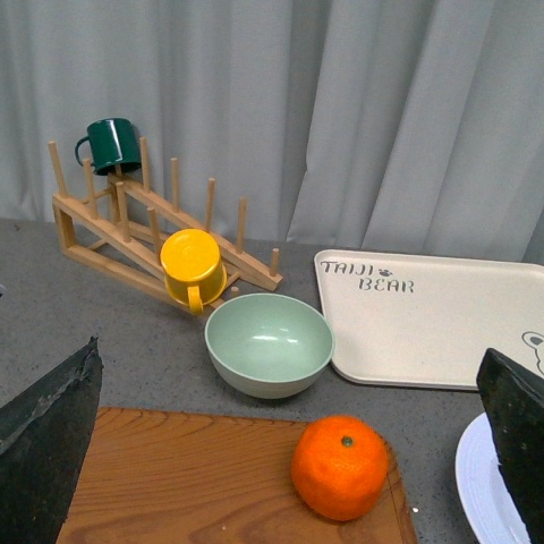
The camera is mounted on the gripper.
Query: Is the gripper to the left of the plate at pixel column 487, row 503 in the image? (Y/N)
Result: Y.
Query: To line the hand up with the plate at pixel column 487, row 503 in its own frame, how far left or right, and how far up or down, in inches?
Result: 7.4 inches to the right; 10.7 inches down.
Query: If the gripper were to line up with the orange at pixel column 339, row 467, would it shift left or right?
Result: Right.
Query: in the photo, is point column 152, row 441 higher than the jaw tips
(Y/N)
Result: N.
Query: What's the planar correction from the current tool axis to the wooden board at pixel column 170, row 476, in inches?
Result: 2.8 inches to the left; 10.6 inches down.
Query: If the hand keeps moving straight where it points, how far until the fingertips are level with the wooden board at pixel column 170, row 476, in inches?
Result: 6.6 inches.
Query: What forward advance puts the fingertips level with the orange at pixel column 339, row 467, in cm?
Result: 13.6 centimetres.
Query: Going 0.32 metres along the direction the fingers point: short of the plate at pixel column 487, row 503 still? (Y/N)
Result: N.
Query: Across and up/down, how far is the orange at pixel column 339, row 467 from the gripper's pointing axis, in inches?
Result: 2.3 inches to the right; 8.5 inches down.
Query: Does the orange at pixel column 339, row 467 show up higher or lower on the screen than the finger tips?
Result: Lower.
